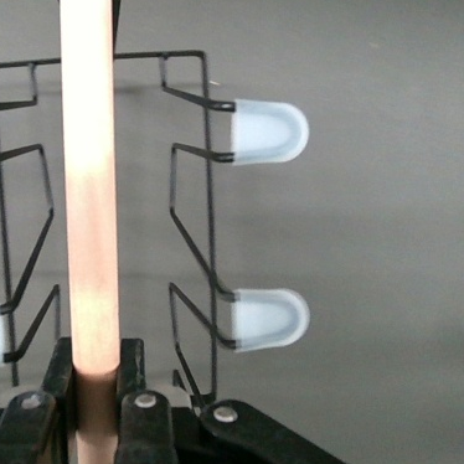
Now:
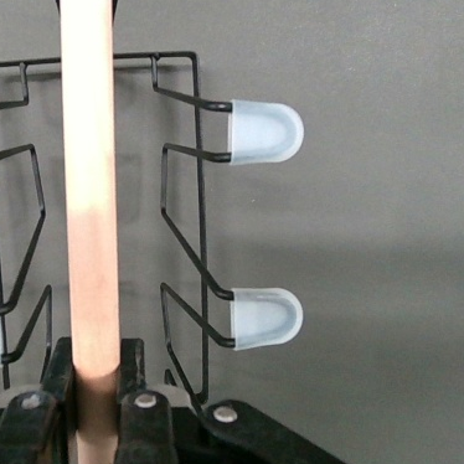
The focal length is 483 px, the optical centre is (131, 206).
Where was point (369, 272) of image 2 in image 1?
[418, 360]
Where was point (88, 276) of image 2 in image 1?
moved
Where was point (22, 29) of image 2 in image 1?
[151, 183]
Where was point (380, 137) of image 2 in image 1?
[430, 255]
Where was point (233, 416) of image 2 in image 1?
on the gripper
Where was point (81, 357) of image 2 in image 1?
on the gripper
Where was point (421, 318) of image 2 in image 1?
[459, 395]
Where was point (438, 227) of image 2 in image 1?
out of view
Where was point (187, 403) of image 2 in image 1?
on the gripper
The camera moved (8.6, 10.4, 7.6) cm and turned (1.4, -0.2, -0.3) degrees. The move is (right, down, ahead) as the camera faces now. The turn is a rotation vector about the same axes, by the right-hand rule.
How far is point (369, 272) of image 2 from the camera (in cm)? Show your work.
In image 1: (418, 360)
Lens distortion: small
Corrected for the turn = (418, 360) rotated by (-1.4, 0.2, 0.3) degrees = (422, 375)
Shift in y = 375 - 272 = 103 px
Pixels from centre = 375 - 206 = 169 px
Depth = (focal length · move down - pixels from centre · move ahead) / shift = (483 · 10.4 - 169 · 7.6) / 103 = (5023.2 - 1284.4) / 103 = 3738.8 / 103 = 36.3 cm
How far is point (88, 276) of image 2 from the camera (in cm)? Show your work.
In image 1: it moved, so can't triangulate
Depth by eye ≈ 13.4 cm
